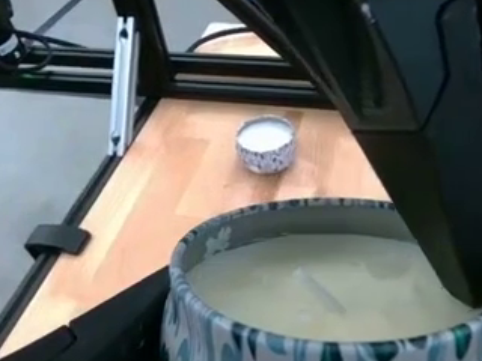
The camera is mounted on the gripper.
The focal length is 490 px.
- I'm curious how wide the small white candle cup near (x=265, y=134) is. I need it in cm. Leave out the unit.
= 5.9
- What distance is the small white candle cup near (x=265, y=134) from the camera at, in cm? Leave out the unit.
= 49.2
